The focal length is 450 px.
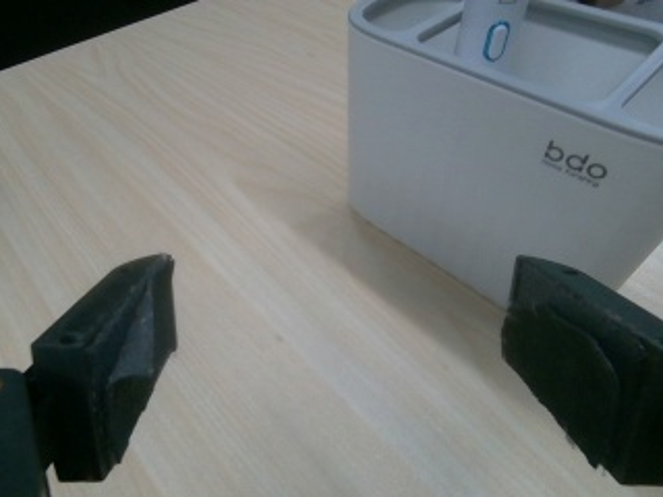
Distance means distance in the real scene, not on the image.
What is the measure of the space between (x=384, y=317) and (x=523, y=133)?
10.7 centimetres

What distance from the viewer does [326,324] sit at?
0.225 metres

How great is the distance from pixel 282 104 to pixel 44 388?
0.320m

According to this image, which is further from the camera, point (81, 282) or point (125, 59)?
point (125, 59)

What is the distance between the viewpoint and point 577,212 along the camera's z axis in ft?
0.555

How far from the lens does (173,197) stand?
11.13 inches

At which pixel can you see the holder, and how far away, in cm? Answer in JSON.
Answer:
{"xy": [500, 177], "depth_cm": 18.2}

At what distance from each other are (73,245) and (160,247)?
0.175 ft

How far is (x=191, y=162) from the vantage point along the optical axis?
1.004 ft

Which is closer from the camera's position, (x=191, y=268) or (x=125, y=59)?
(x=191, y=268)

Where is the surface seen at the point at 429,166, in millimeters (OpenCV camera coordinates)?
(44, -37, 205)

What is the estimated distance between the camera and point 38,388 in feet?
0.203

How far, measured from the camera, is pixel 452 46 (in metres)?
0.204

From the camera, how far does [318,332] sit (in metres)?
0.222

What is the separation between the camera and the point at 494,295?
0.227 meters

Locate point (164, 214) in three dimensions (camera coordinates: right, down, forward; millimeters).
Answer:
(-104, -21, 274)

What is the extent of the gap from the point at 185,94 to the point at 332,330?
0.249 m

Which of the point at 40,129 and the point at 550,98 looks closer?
the point at 550,98
